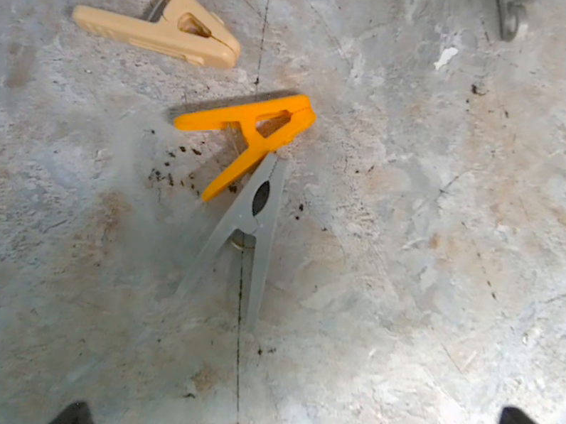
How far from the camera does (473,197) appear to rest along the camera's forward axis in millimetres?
177

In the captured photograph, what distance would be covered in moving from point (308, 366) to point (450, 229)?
2.69 inches

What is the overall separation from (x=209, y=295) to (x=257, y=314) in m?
0.021

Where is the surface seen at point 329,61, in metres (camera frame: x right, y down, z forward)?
(0.018, -0.054, 0.176)

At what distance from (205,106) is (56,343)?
9.0 centimetres

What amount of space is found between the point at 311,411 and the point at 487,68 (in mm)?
134

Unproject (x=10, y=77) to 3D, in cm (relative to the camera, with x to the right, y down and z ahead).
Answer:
(-9.9, -4.6, 17.1)

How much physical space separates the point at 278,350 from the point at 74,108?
0.356ft

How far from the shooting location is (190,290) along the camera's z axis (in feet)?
0.558

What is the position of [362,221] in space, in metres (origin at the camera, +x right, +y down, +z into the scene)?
(0.029, 0.002, 0.175)

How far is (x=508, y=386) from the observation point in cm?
17.5

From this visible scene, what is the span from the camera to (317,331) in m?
0.173

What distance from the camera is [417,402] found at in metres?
0.173

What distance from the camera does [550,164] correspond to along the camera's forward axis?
0.178 metres

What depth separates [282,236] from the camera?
174 mm

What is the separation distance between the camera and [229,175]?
0.163 meters

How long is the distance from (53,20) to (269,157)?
0.095m

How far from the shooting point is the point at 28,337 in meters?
0.169
